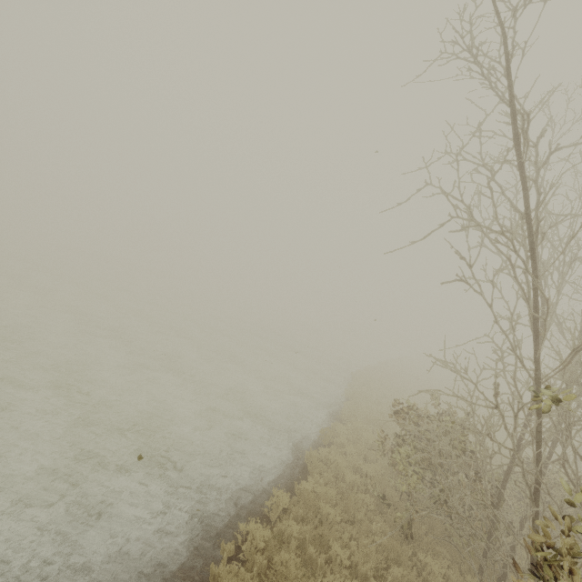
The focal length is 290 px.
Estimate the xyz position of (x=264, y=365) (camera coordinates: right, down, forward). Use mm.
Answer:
(-2001, 5528, 21703)

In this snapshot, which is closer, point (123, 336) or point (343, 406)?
point (343, 406)

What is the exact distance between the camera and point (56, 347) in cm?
1466

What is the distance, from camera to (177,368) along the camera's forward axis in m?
16.5

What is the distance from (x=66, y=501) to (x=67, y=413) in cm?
417

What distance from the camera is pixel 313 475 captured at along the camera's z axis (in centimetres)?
916

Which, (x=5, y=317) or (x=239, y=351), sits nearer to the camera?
(x=5, y=317)

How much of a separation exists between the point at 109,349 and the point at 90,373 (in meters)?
3.57

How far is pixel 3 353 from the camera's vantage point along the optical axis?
1255cm

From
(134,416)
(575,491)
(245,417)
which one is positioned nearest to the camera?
(575,491)

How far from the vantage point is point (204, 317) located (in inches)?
1289

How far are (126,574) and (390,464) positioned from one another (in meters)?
7.29

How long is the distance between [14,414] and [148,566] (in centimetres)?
702

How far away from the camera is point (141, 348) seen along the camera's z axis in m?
18.0

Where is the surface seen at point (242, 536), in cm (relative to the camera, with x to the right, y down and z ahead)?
(-111, 559, 661)

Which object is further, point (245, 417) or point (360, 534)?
point (245, 417)

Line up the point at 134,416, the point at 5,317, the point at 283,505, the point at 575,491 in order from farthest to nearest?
the point at 5,317 → the point at 134,416 → the point at 283,505 → the point at 575,491

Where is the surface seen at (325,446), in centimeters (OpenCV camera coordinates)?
(137, 628, 1173)

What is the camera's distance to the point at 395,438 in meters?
8.75

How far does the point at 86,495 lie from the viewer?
6.87m
